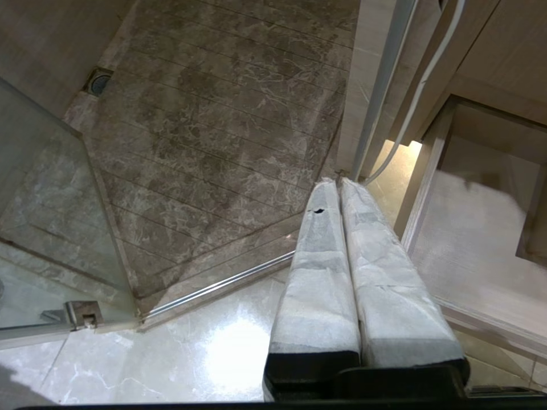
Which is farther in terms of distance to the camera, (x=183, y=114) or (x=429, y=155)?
(x=183, y=114)

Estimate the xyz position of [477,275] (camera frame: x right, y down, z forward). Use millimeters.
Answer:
(418, 144, 718)

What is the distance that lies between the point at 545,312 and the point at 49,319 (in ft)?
3.05

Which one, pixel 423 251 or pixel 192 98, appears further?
pixel 192 98

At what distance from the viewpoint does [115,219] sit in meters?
1.02

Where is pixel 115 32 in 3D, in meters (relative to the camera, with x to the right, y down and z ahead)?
(-0.481, -0.530, 1.176)

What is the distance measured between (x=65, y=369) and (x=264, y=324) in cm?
50.1

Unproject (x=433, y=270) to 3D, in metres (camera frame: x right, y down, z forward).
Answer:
(0.330, 0.134, 0.729)

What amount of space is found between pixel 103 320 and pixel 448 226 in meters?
0.73

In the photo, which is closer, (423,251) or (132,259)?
(423,251)

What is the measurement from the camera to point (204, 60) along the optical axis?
113.1 centimetres

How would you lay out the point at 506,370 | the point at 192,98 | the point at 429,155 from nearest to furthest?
the point at 429,155, the point at 506,370, the point at 192,98

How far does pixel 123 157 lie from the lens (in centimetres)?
106.3

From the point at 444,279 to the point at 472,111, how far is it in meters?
0.34

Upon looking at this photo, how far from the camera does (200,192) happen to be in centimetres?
102.3

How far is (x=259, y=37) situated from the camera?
114.2 cm

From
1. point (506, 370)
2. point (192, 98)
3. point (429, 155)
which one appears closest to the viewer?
point (429, 155)

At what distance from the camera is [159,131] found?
1076mm

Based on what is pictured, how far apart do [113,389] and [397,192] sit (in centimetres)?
89.4

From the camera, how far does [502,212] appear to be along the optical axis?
739 millimetres

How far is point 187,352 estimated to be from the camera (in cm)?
94.5

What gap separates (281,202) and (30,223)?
72.7 cm

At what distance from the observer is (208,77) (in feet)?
3.65
